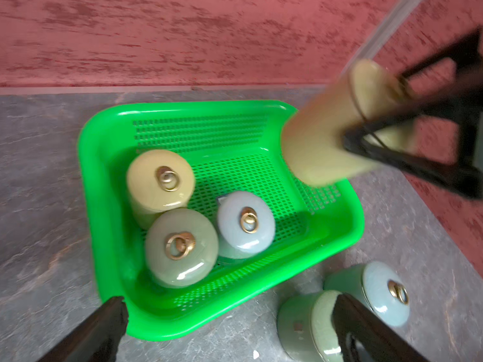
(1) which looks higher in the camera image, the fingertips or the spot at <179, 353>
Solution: the fingertips
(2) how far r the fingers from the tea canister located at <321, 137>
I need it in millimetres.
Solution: ~149 mm
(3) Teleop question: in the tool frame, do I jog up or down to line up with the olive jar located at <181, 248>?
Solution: down
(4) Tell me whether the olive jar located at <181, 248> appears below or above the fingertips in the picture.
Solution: above
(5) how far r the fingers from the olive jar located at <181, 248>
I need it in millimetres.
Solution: ~144 mm
